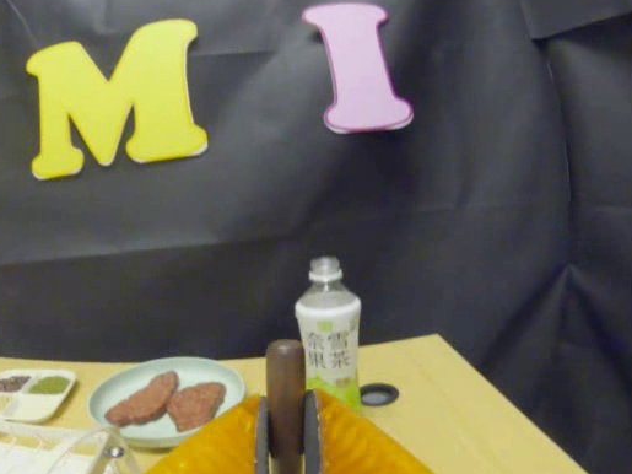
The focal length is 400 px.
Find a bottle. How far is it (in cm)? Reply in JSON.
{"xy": [328, 330], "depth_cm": 32.8}
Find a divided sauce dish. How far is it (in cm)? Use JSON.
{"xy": [21, 393], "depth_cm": 46.7}
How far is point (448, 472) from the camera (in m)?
0.299
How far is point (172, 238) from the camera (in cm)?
65.9
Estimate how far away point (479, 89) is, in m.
0.622
